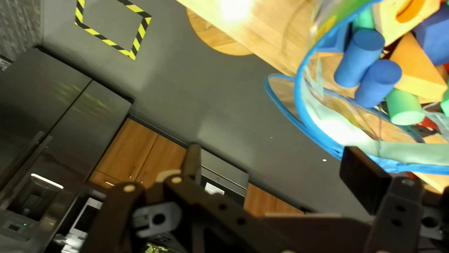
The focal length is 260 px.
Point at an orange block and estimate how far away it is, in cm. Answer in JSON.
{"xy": [415, 70], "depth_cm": 33.4}
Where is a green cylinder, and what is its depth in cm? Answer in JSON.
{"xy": [403, 106], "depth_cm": 35.4}
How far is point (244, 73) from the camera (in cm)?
190.1
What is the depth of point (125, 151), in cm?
241.1
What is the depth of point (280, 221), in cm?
9.2
